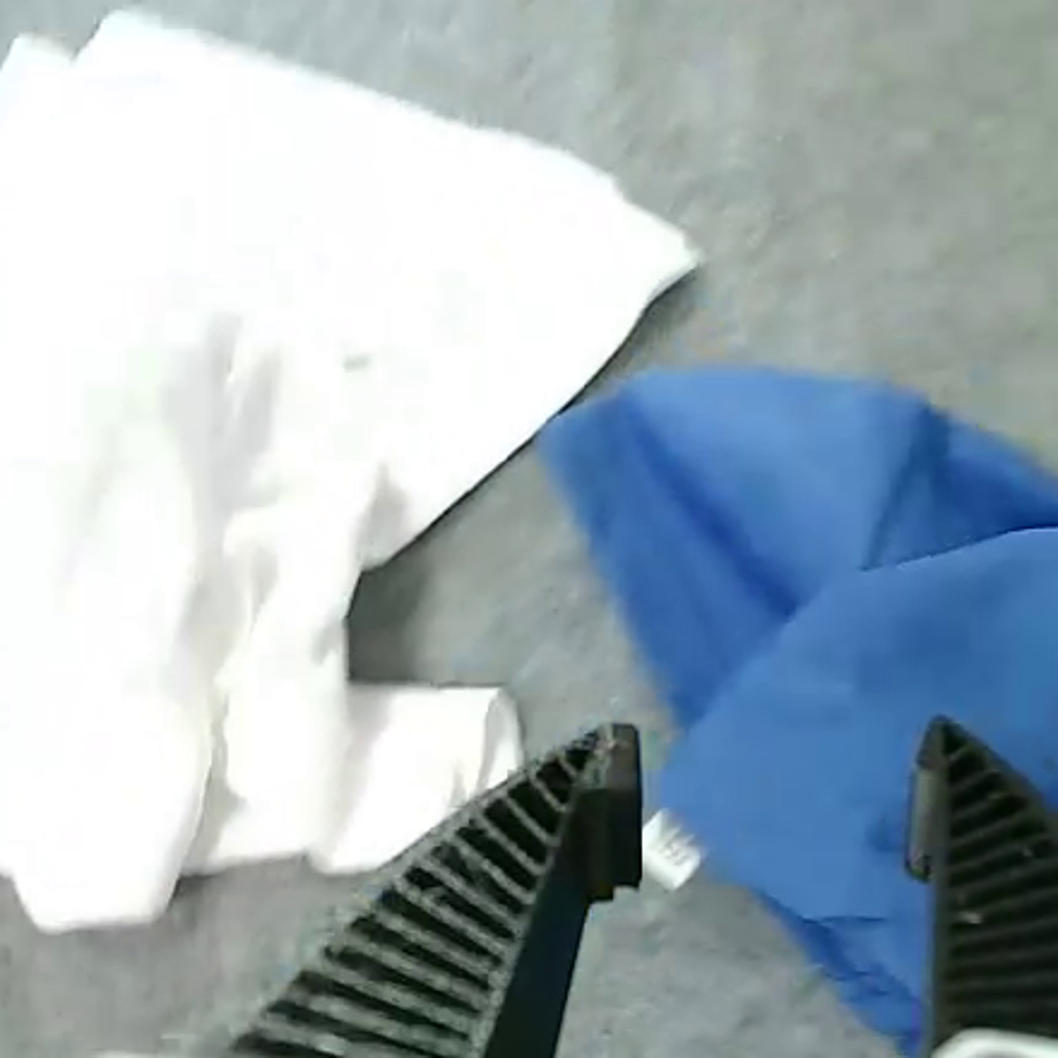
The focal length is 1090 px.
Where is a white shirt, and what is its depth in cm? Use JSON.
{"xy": [222, 460], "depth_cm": 26.1}
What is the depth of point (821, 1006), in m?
0.251
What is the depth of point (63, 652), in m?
0.251
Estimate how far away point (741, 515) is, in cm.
26.7
